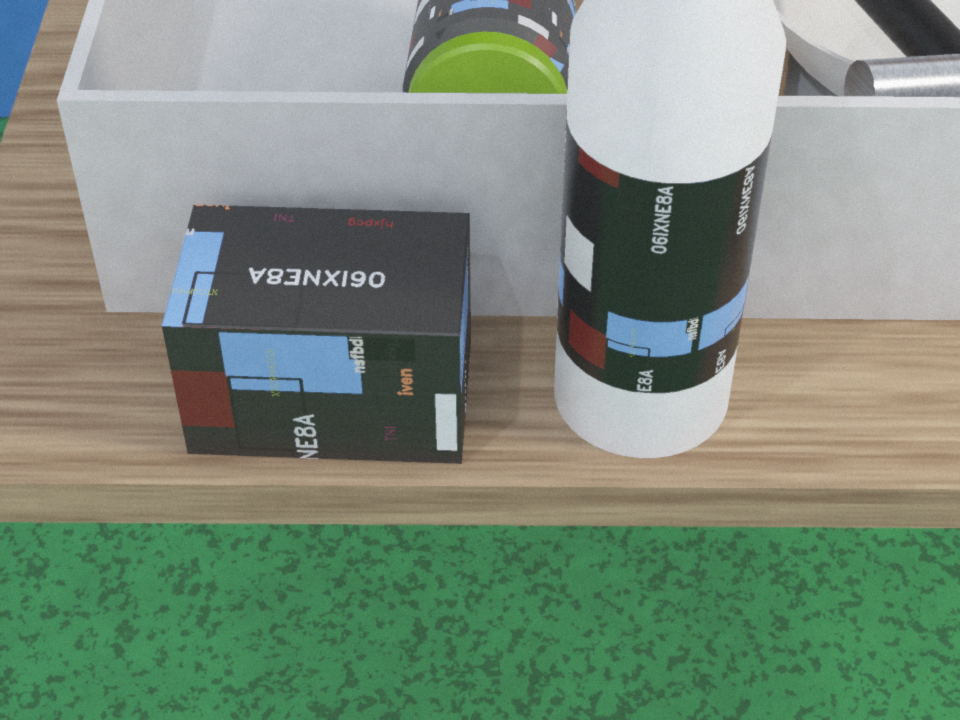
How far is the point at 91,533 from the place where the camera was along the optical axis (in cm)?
174.5

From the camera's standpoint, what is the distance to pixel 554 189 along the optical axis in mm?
686

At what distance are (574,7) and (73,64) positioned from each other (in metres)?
0.241

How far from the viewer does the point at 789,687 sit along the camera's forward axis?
1.611 metres

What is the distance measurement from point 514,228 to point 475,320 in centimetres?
5.6

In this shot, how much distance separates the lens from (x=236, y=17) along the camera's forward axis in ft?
2.950

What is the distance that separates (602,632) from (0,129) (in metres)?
1.139

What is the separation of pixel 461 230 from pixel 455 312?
48mm

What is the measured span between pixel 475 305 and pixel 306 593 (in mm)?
1007

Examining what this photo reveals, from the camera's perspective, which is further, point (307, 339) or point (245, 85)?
point (245, 85)

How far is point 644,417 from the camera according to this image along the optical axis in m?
0.663

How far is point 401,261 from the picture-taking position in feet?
2.138

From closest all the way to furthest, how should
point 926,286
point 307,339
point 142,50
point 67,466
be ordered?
point 307,339, point 67,466, point 926,286, point 142,50

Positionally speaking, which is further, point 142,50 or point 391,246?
point 142,50

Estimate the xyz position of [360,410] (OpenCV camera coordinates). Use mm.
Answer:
(-48, 20, 657)

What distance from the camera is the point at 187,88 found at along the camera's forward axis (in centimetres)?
85.4

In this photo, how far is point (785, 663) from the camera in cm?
163.0

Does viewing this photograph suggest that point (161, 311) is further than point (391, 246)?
Yes

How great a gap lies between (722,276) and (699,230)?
31 millimetres

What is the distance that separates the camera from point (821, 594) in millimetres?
1688

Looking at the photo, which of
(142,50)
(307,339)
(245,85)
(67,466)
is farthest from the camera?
(245,85)

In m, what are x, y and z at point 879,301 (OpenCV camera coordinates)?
(0.180, -0.026, 0.730)

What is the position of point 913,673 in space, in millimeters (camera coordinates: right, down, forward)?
(434, 314, 1622)
